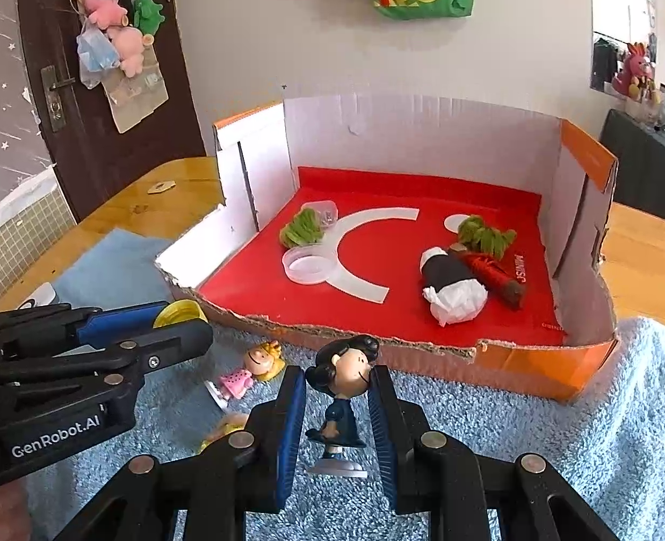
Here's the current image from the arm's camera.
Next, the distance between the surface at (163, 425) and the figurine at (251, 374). Around 6.5 cm
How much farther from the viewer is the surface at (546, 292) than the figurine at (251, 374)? Around 2.7 cm
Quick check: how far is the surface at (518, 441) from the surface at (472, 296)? Around 8.8 cm
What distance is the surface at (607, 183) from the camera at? Around 13.2 cm
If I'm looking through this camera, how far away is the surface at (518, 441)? Around 13.2 cm
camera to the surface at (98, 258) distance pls Around 32.5 cm
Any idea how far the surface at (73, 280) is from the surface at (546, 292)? Around 46.3 cm
